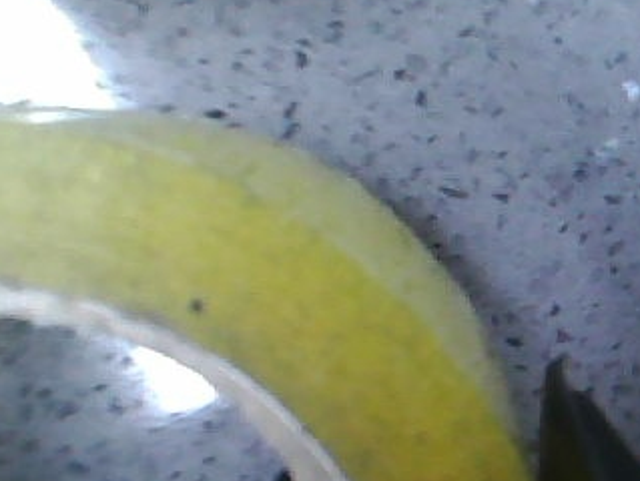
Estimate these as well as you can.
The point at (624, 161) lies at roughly 0.169m from the camera.
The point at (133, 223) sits 0.085m from the camera.
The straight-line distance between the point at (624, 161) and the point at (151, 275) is 0.109m.
